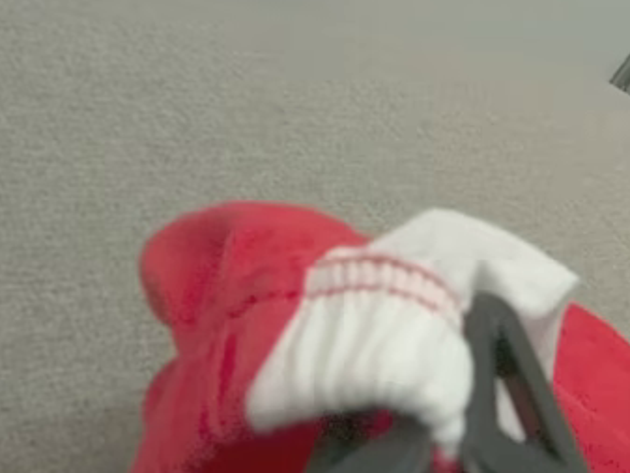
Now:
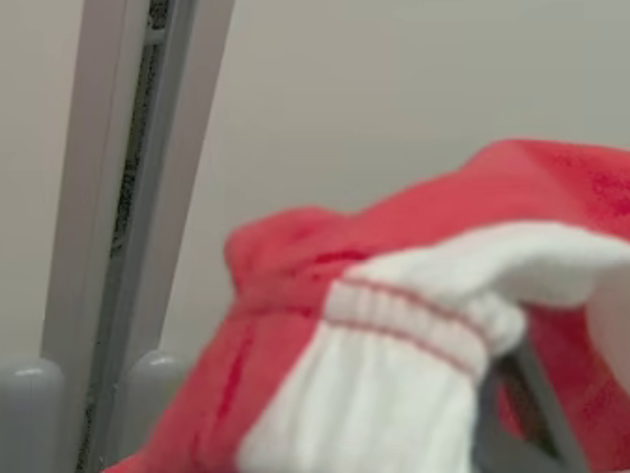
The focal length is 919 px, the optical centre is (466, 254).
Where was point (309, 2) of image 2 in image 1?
out of view
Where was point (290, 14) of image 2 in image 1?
out of view
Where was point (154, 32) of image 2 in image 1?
out of view
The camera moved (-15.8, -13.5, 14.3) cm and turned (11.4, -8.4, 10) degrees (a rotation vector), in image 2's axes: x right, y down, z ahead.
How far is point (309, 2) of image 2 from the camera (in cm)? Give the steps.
Same point in image 1: out of view, so can't triangulate
Depth: about 47.7 cm
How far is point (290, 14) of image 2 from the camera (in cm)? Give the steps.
Same point in image 1: out of view, so can't triangulate
Depth: about 47.4 cm
